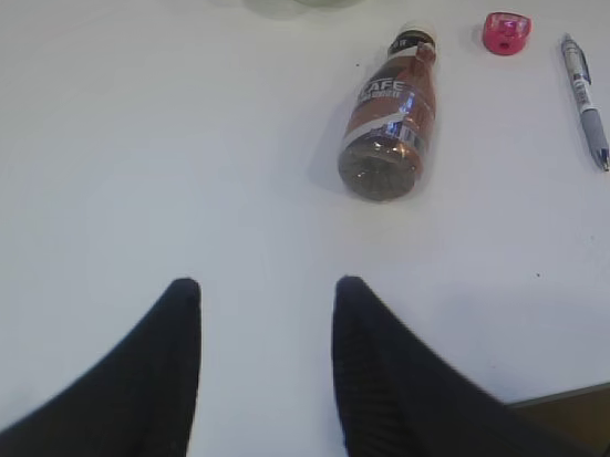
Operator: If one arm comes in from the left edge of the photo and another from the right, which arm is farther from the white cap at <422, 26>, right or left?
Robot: left
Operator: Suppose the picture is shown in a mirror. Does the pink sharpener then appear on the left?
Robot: yes
